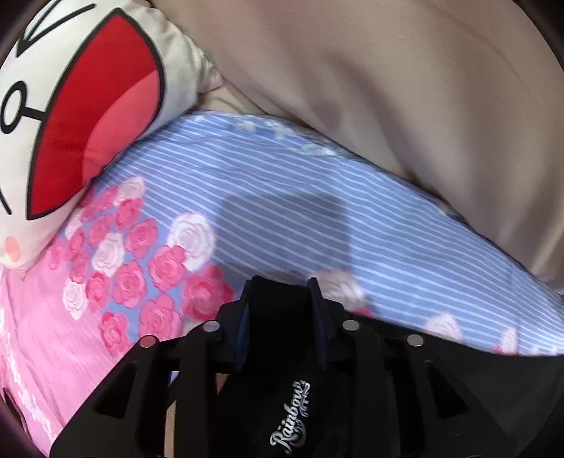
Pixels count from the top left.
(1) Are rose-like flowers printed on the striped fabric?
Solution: Yes, they are.
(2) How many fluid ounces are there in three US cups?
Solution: 24 US fluid ounces.
(3) For this image, is pixel (311, 131) less than 0.3 meters away from the camera? Write 1 for yes and 0 for no.
Solution: 1
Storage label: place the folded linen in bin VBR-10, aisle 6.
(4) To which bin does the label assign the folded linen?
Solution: The label assigns the folded linen to bin VBR-10.
(5) I want to know how far the bedsheet at (282, 218) is from the camera. No need to be exact.
Solution: 0.15 meters
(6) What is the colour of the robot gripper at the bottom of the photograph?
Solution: The gripper is black.
(7) How long would a straight line from pixel (189, 157) to the bedsheet at (282, 218) be? No need to be exact.
Solution: 0.10 meters
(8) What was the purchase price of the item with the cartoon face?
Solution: The photograph cannot show this.
